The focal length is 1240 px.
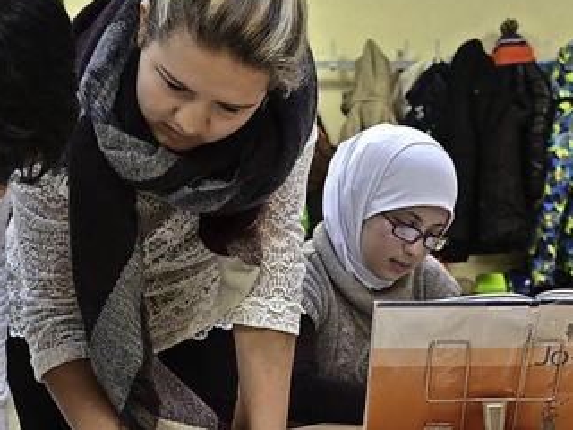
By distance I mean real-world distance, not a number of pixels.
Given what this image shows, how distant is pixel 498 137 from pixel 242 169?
3.58 meters

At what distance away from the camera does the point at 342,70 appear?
5222 millimetres

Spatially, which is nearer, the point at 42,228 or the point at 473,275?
the point at 42,228

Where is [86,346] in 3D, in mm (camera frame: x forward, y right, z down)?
(1530, -249, 164)

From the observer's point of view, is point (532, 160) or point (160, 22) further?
point (532, 160)

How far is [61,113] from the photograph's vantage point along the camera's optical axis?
1101 millimetres

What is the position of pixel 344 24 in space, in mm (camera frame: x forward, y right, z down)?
(5245, 245, -805)

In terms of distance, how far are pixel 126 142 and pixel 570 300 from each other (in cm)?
68

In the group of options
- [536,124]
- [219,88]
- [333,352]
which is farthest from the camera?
[536,124]

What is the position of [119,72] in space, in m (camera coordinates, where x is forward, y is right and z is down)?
(1.50, -0.20, -0.17)

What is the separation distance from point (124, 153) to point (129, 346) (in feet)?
0.77

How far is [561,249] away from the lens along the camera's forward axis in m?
5.13

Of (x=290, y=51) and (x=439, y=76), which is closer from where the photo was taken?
(x=290, y=51)

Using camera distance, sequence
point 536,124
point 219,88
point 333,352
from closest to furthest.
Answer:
point 219,88 → point 333,352 → point 536,124

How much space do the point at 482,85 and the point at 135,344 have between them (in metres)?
3.71

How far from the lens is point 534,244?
16.7 feet

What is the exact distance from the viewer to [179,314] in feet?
5.58

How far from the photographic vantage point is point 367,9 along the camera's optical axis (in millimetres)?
5246

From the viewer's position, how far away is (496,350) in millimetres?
1736

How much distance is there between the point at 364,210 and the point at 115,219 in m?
0.95

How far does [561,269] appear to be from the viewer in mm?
5149

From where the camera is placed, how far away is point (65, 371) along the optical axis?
1.54 m

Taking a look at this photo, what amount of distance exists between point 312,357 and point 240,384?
1.92 feet
